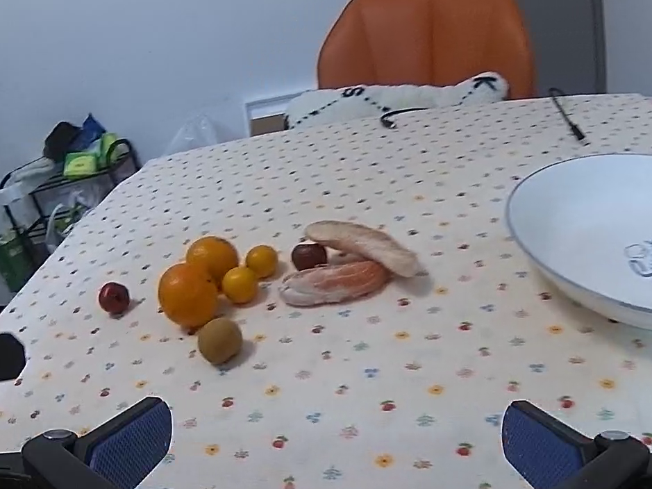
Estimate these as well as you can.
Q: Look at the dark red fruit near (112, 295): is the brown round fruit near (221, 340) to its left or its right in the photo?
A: right
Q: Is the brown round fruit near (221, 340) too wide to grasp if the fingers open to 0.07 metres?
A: No
